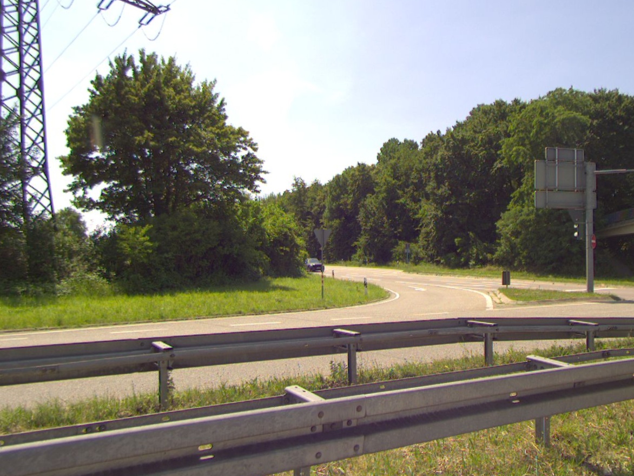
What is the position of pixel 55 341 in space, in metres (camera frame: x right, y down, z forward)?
(-4.88, 1.87, 10.08)

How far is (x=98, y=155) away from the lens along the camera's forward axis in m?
28.1

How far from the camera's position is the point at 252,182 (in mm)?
28427

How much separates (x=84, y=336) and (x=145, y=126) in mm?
16777

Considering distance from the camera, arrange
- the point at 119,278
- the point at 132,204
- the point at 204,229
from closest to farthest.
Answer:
the point at 119,278 → the point at 204,229 → the point at 132,204

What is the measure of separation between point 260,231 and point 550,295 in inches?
746

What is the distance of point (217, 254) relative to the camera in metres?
25.7

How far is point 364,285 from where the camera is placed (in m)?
29.3

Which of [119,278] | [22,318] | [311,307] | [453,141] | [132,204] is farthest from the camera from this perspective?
[453,141]

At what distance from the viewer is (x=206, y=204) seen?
2987 centimetres

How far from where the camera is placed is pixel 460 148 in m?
65.5

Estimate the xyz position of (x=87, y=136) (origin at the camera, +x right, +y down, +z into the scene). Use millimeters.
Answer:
(-10666, -4513, 25182)

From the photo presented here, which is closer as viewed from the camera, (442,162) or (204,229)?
(204,229)

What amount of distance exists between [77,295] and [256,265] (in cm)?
1421

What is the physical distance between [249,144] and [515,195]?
36264 millimetres

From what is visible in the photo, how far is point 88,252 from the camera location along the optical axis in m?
22.8

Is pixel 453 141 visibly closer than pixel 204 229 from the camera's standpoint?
No

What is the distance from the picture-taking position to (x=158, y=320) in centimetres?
1423

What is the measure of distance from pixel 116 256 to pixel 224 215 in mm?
8198

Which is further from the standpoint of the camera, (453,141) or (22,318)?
(453,141)

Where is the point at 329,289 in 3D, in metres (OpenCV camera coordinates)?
(0.57, 2.29, 24.33)

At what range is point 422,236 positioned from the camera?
77.8m

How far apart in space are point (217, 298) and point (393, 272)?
33.6m
